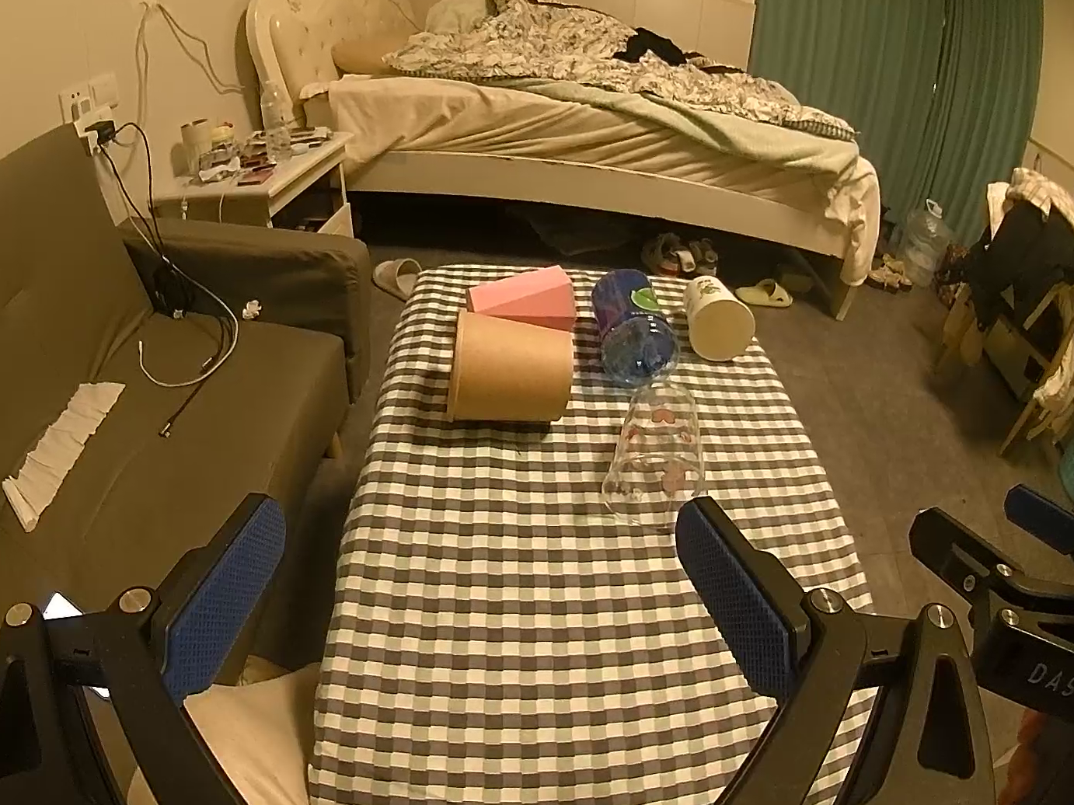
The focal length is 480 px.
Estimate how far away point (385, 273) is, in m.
1.457
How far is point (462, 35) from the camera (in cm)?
142.7
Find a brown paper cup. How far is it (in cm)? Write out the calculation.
Position in the image: (511, 369)
Opposite edges: (453, 365), (571, 379)
Apparent span = sqrt((571 - 453)**2 + (379 - 365)**2) = 119 px
Actual span ~ 8.7 cm
Distance = focal length * actual span / apparent span = 480 * 8.7 / 119 = 35.1 cm
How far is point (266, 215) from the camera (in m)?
0.955
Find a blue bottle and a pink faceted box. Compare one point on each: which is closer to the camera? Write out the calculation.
Blue bottle: at (636, 334), depth ~ 39.4 cm
Pink faceted box: at (537, 296), depth ~ 43.9 cm
Compare the depths: 39.4 < 43.9
Closer to the camera: blue bottle
